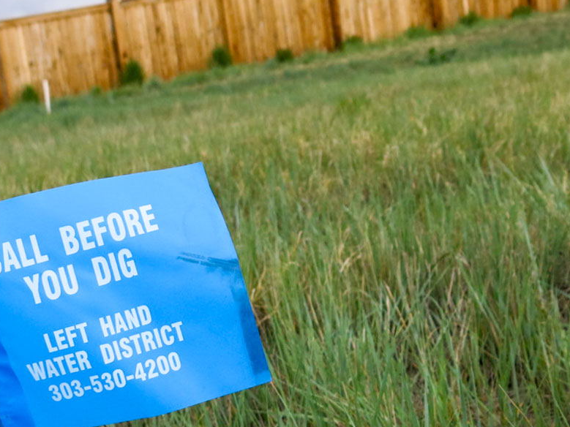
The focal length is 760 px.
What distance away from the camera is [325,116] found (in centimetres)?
511

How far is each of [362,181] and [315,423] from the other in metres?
2.00

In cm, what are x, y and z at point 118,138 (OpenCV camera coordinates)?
(-126, -57, 574)

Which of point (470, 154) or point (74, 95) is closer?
point (470, 154)

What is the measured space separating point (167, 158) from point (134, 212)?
9.65ft

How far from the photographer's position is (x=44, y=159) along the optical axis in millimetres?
5005

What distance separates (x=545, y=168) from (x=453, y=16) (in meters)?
18.0

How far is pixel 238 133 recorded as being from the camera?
4.83 metres

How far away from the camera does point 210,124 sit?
6102 millimetres

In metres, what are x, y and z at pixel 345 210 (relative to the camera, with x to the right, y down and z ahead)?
(0.20, -0.01, 2.54)

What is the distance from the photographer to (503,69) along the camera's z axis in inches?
288

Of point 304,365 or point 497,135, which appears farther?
point 497,135

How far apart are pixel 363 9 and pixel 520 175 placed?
16.4m

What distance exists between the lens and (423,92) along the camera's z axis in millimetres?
6022

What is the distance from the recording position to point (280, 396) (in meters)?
1.30

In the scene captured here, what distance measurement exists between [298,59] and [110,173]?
1343 cm

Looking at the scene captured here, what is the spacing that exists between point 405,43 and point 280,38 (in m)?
3.25

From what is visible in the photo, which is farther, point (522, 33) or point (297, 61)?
point (297, 61)

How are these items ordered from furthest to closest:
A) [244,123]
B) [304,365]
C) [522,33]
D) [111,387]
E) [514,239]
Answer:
[522,33] → [244,123] → [514,239] → [304,365] → [111,387]

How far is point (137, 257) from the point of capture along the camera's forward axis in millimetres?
1073

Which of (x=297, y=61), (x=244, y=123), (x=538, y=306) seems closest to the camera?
(x=538, y=306)

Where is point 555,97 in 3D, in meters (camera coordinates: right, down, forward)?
(1.56, -0.67, 4.42)

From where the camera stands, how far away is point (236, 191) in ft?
10.7
